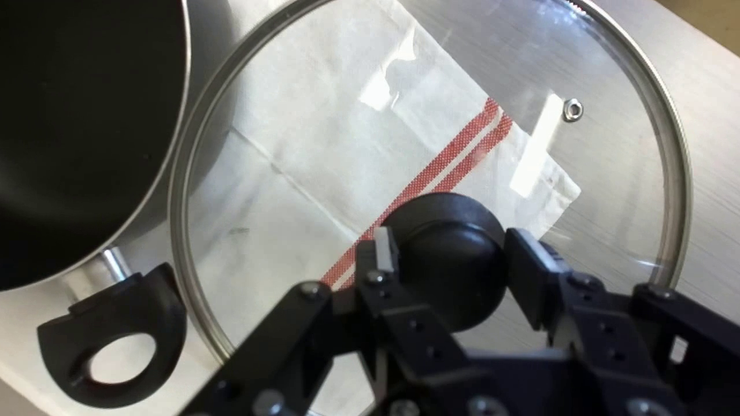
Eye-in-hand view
The distance from the camera to the point at [172, 329] is 20.6 centimetres.
Weighing the point at [513, 331] against the point at [672, 265] for camera distance, the nearer is the point at [672, 265].
From the look of it, the point at [550, 361] is 9.5 centimetres from the camera.
The point at [339, 299] lies at roughly 12.3 centimetres from the camera.
Along the camera's viewing axis, the point at [262, 143] is 29.8 centimetres out.
